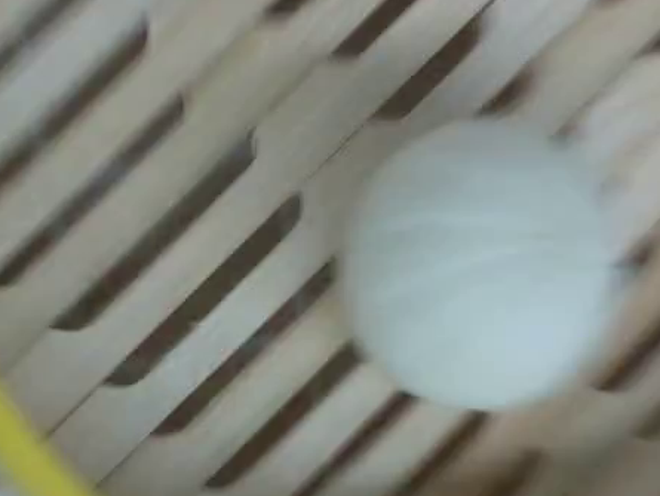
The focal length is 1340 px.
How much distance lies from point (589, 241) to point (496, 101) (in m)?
0.04

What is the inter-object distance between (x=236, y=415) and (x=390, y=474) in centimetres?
3.5

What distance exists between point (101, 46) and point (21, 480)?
0.09 meters

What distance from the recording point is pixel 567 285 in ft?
0.83

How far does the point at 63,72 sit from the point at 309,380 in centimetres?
7.8

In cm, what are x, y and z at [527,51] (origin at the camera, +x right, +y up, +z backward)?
(4.0, 4.0, -28.8)

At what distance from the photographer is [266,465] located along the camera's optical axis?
0.27m

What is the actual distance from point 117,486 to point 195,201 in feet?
0.19

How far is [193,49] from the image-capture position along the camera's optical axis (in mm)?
266

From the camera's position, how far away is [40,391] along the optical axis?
0.832 feet

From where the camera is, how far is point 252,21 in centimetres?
27.0

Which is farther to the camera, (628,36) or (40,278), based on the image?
(628,36)

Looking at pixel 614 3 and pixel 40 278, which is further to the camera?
pixel 614 3

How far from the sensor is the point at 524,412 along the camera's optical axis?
0.931ft

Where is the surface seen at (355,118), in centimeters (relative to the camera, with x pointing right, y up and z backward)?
(0.5, 2.6, -27.7)

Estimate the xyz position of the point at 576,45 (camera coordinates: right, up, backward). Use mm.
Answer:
(51, 42, -292)

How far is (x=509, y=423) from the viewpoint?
28.2 centimetres

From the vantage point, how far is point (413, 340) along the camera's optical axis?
0.25m

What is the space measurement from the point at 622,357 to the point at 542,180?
2.45 inches

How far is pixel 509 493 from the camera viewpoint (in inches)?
11.01
